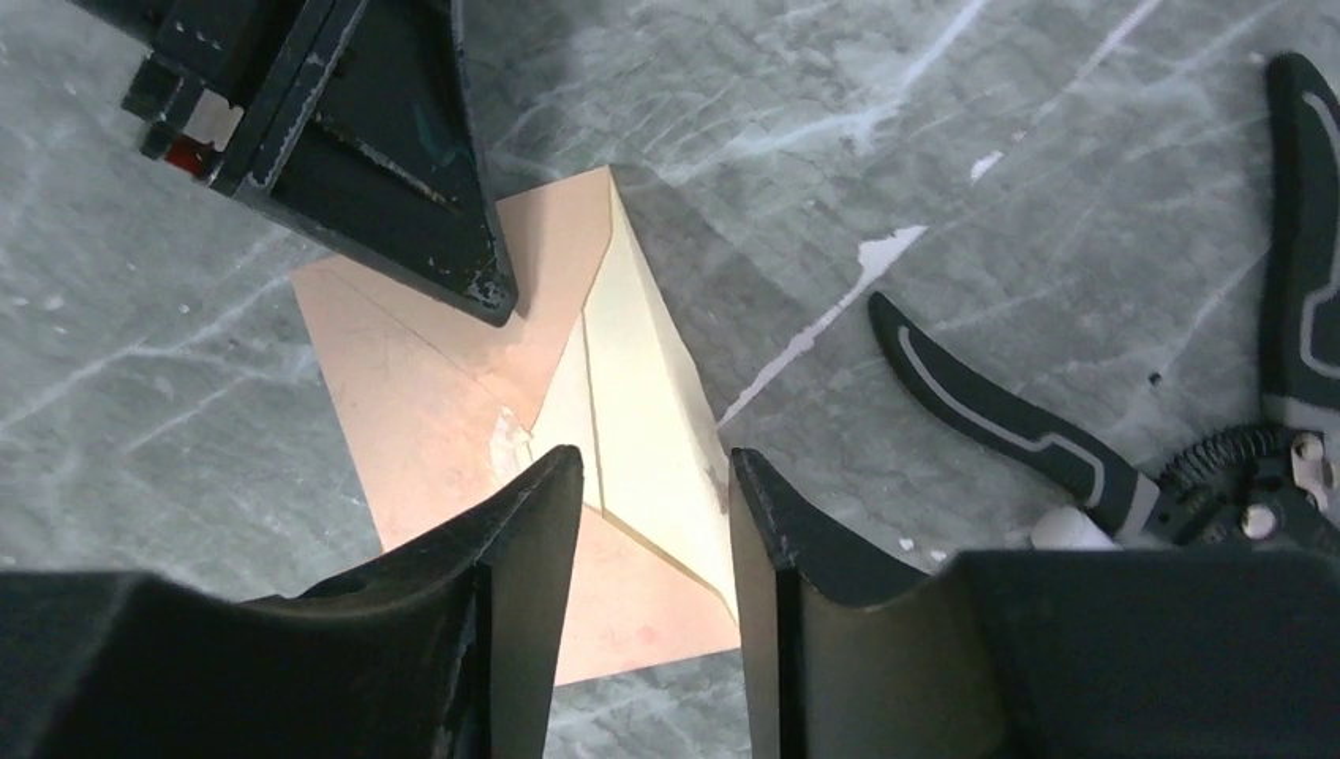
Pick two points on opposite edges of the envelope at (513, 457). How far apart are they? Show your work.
Real size ≈ 12.2 cm
Edges: (370, 507), (702, 393)
Size in pixels = sqrt((702 - 370)^2 + (507 - 393)^2) = 351 px
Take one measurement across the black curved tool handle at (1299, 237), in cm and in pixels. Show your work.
Real size ≈ 10.0 cm
Edges: (1299, 56), (1299, 427)
Size in pixels = 427 - 56 = 371 px
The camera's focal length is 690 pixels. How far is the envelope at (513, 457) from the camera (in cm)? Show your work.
Distance = focal length * real size / size in pixels = 690 * 12.2 / 351 = 24.0 cm
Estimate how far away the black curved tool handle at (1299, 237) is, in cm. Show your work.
Distance = focal length * real size / size in pixels = 690 * 10.0 / 371 = 18.6 cm
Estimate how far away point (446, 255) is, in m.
0.190
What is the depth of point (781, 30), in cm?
19.9
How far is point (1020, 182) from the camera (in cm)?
19.9
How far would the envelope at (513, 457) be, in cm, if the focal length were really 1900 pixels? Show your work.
Distance = focal length * real size / size in pixels = 1900 * 12.2 / 351 = 66.0 cm
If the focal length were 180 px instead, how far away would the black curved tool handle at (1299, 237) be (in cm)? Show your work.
Distance = focal length * real size / size in pixels = 180 * 10.0 / 371 = 4.9 cm
